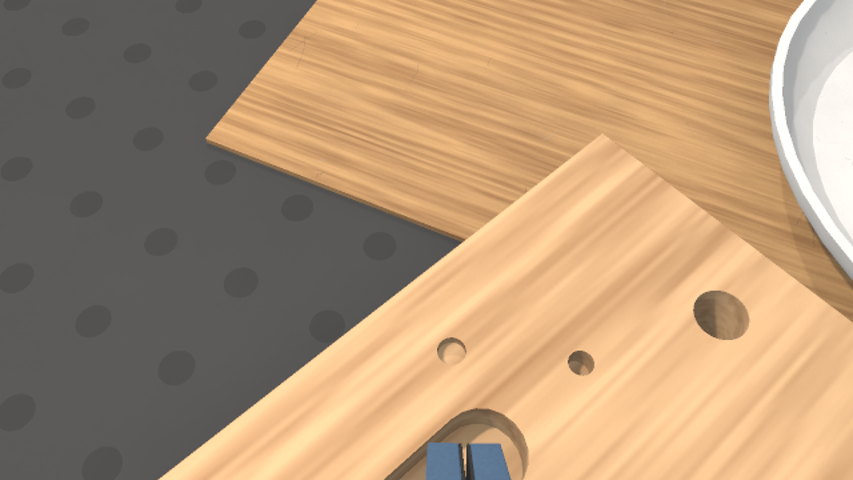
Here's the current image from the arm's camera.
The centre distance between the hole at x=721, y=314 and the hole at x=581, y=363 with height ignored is 1.9 in.
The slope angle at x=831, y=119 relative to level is 0 deg.
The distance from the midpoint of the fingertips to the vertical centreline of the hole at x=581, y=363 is 2.4 in.
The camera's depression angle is 59 deg.
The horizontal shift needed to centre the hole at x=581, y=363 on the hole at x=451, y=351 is 1.6 in.
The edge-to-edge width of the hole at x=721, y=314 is 0.7 in.
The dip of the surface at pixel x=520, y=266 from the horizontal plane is 0 deg.
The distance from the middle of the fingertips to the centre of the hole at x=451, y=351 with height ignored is 2.0 in.
